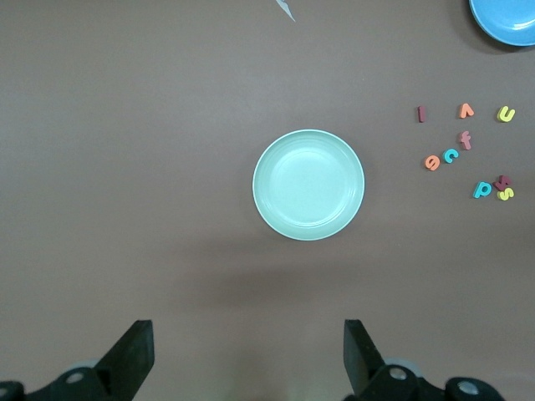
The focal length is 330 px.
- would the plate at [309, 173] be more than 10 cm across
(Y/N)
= Y
